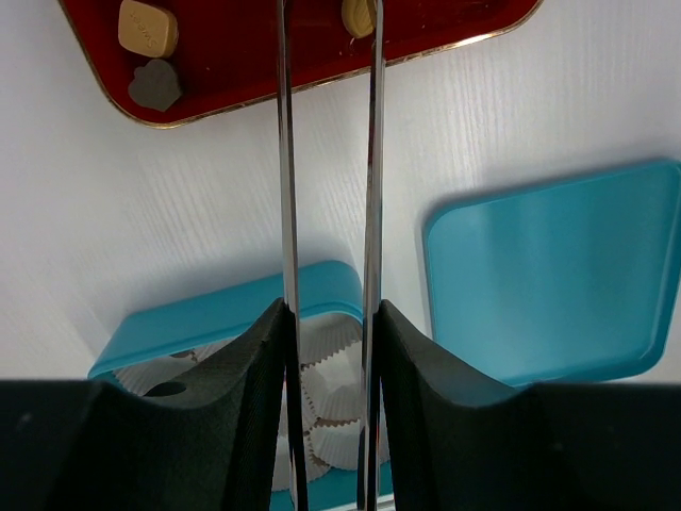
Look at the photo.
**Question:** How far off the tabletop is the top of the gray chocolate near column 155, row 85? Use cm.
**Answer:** approximately 1.9 centimeters

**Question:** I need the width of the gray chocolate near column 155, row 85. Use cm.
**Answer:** approximately 2.7 centimeters

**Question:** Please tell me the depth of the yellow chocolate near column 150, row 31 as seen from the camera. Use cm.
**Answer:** approximately 21.1 centimeters

